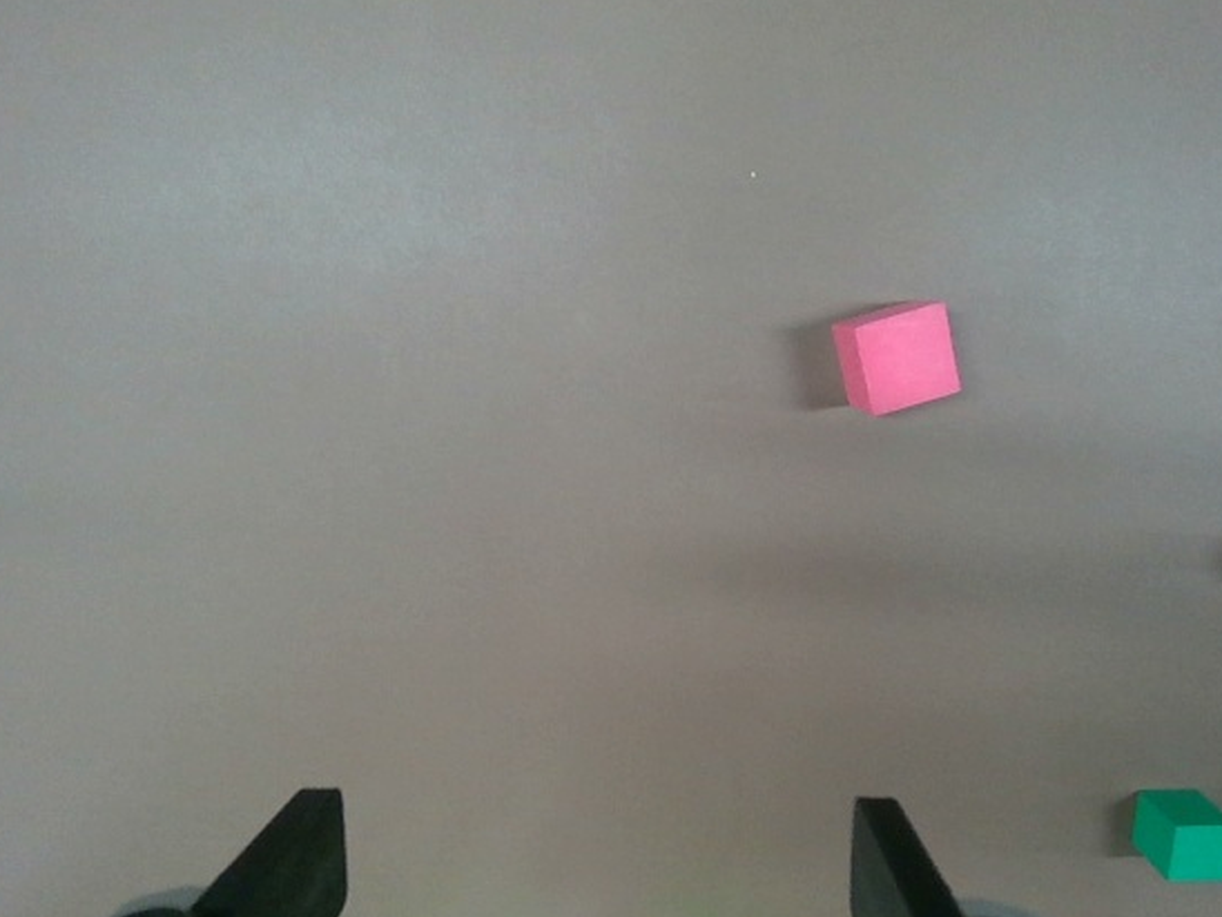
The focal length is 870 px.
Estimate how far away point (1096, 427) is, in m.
0.627
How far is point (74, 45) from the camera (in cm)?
54.5
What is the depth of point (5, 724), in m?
0.659
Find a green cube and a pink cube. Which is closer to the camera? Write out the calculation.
Green cube: pixel (1185, 833), depth ≈ 65.3 cm
Pink cube: pixel (897, 351), depth ≈ 54.9 cm
Depths: 54.9 < 65.3
Closer to the camera: pink cube
